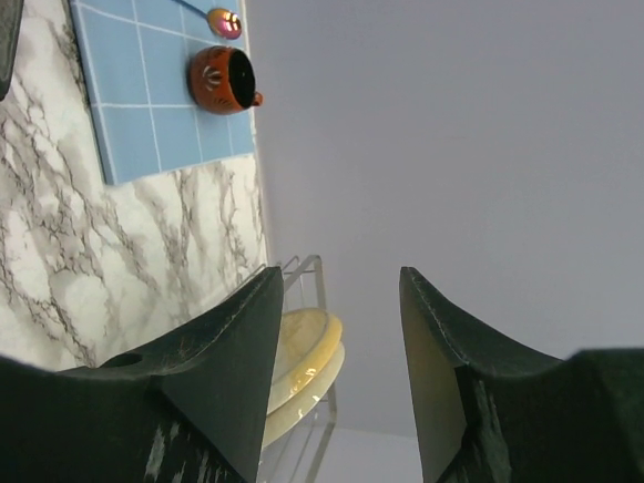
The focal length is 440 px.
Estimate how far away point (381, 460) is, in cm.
73.7
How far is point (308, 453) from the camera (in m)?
0.76
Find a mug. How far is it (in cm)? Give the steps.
Pixel: (220, 73)
Opposite edges: (211, 46), (232, 113)
Span in pixels = sqrt((232 - 211)^2 + (113 - 46)^2) = 70 px
Real span: about 8.0 cm
Depth = focal length * real span / span in pixels = 440 * 8.0 / 70 = 50.3 cm
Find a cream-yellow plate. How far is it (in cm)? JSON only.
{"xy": [299, 406], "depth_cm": 35.2}
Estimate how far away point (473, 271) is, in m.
0.68
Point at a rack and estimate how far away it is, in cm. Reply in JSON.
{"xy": [292, 460], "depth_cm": 75.2}
